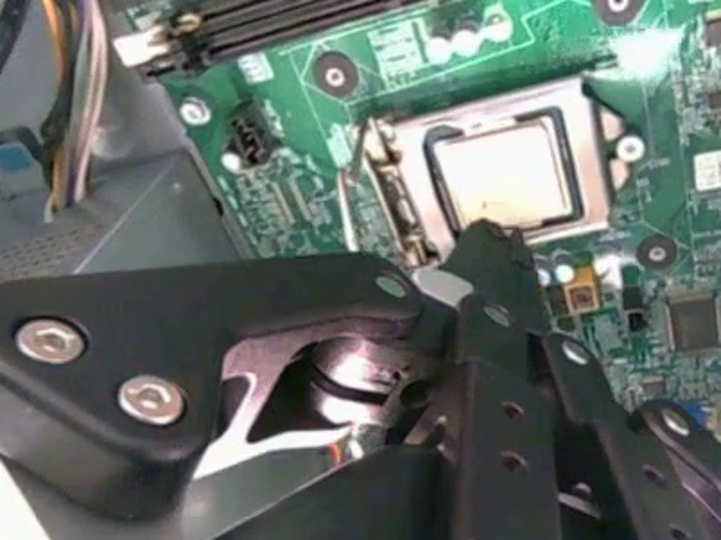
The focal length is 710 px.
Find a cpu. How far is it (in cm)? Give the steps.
Location: (504, 174)
Edges: (443, 194), (562, 166)
Size in pixels = √((562 − 443)² + (194 − 166)²) = 122 px
Physical size ≈ 3.4 cm
Depth = focal length × physical size ÷ size in pixels = 710 × 3.4 ÷ 122 = 19.8 cm
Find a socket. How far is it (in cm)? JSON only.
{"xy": [573, 104], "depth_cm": 18.5}
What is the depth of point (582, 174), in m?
0.197
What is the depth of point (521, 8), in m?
0.176
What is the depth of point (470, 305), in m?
0.123
